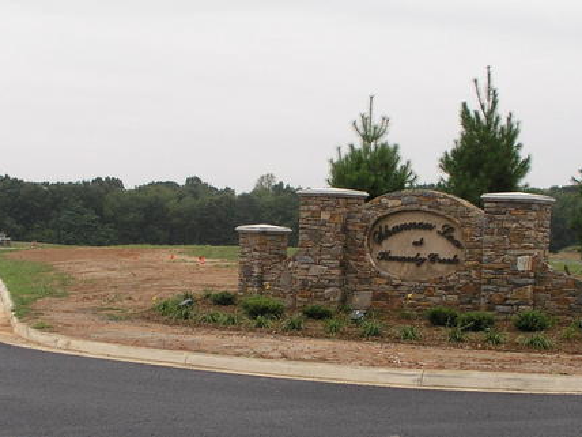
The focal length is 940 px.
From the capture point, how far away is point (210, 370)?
1018 cm

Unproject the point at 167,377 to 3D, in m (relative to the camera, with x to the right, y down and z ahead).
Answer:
(-1.26, 1.63, 9.59)

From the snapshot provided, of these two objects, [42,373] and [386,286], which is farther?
[386,286]

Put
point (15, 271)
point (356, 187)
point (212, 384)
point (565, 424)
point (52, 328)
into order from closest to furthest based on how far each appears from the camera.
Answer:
point (565, 424) → point (212, 384) → point (52, 328) → point (356, 187) → point (15, 271)

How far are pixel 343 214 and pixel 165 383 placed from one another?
240 inches

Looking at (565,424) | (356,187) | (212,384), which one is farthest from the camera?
(356,187)

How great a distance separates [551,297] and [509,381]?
4.62 metres

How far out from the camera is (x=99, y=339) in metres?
12.0

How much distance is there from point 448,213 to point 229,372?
5407 millimetres

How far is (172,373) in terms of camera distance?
32.4ft

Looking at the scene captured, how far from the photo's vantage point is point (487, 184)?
58.4ft

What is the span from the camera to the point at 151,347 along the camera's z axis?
447 inches

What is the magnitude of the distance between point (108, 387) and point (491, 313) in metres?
6.61

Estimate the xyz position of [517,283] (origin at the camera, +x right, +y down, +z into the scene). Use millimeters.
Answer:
(3224, 934, 13714)

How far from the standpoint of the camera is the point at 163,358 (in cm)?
1083

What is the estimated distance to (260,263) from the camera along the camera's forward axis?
1588cm

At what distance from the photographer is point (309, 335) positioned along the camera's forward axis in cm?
1299

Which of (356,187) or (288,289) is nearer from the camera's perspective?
(288,289)

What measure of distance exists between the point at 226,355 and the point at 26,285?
12.0 meters

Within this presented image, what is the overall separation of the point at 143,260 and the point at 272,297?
1694cm

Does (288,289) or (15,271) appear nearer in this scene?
(288,289)

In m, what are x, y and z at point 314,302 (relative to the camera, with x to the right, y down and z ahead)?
(0.36, 1.31, 14.62)

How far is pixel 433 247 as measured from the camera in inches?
568
